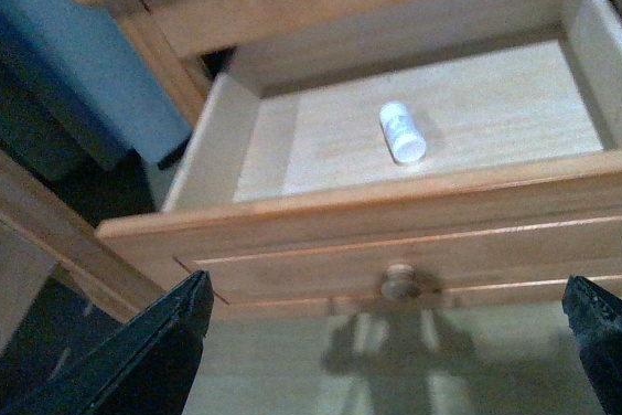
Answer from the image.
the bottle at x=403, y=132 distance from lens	38.0 centimeters.
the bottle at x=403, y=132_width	3.0 centimeters.
